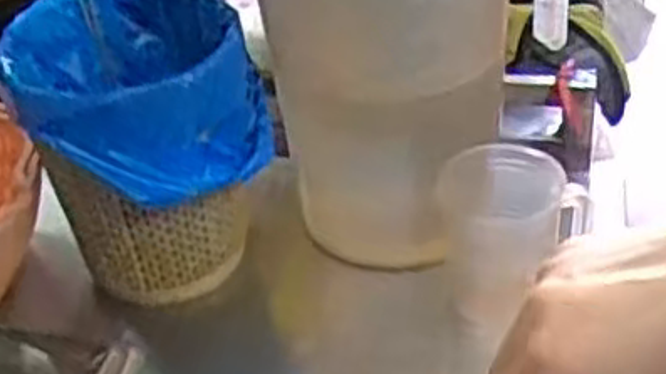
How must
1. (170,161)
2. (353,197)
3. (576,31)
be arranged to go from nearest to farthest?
(170,161) → (353,197) → (576,31)

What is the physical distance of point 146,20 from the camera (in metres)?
0.72

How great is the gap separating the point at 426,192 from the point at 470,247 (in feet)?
0.18

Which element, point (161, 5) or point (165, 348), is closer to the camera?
point (161, 5)

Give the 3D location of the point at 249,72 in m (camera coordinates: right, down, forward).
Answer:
(-0.052, -0.070, 0.689)

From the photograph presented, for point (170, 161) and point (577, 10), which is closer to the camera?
point (170, 161)

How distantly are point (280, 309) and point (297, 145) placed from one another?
14.2 cm

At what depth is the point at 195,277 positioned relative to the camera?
0.74 metres

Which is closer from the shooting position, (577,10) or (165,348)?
(165,348)

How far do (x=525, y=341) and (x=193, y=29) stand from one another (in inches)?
16.00

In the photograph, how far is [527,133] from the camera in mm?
870

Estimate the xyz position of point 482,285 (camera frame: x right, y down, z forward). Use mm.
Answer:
(94, 62, 690)

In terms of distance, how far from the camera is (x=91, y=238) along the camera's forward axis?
701mm

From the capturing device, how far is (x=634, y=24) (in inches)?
82.35

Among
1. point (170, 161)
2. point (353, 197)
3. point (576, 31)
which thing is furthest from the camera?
point (576, 31)

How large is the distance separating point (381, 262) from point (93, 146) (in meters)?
0.22

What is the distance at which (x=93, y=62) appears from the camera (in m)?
0.71

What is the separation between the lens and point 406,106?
2.269ft

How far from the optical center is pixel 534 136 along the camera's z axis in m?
0.87

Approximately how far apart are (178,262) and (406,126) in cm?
17.1

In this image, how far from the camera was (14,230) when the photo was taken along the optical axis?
0.69 meters

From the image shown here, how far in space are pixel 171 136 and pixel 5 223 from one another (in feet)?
0.38

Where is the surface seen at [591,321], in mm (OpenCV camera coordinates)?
(83, 43, 349)
